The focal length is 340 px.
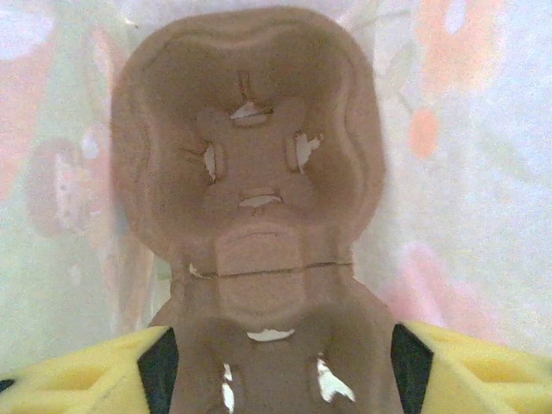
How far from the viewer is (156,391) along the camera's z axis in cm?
8.1

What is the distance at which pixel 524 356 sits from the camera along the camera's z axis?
0.069 meters

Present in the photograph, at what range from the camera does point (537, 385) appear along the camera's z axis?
5.9 centimetres

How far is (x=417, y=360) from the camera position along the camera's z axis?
0.255 ft

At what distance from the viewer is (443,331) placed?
82mm

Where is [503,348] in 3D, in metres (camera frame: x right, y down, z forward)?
(0.048, 0.030, 0.072)

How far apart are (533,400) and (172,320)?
0.324 feet

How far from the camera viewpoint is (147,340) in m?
0.081

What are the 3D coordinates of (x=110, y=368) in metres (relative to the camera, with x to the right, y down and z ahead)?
(-0.034, 0.033, 0.068)

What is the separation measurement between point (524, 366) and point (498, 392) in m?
0.013

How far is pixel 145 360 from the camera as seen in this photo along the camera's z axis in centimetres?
7.5

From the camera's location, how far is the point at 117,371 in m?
0.067

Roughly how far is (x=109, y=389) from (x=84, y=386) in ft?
0.052

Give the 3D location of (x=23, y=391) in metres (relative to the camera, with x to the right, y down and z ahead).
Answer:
(-0.046, 0.034, 0.061)

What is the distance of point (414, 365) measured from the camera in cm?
7.9
